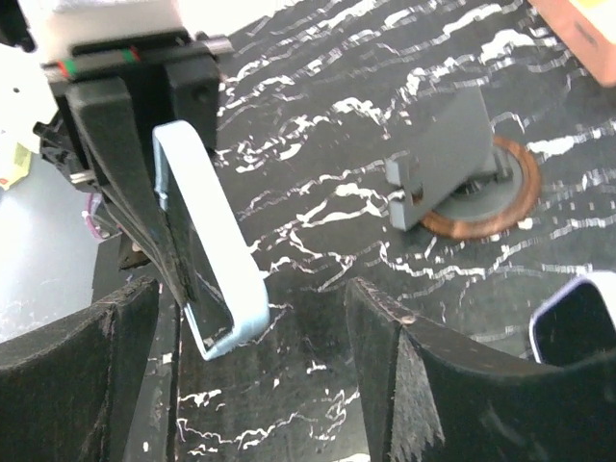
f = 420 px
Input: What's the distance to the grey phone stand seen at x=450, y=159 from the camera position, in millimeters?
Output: Approximately 296 millimeters
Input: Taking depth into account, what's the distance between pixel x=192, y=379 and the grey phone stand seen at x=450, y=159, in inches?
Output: Approximately 10.8 inches
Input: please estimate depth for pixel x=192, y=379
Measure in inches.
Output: Approximately 14.1 inches
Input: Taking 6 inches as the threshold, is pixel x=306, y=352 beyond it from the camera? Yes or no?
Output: Yes
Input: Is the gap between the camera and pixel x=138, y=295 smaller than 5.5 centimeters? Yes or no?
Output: No
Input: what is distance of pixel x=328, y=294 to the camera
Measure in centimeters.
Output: Approximately 34.6 centimeters
